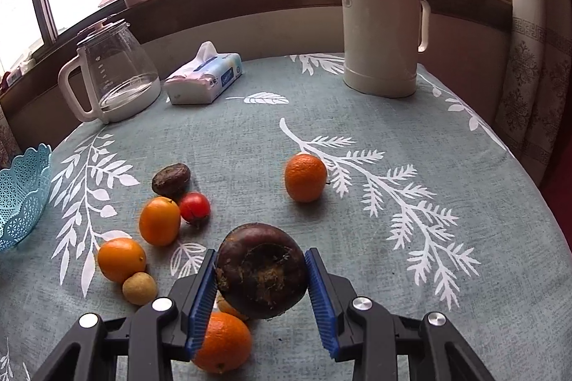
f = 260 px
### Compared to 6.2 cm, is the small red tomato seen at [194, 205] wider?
No

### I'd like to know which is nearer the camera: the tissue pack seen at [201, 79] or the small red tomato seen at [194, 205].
The small red tomato

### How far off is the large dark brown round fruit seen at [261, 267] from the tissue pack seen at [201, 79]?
35.1 cm

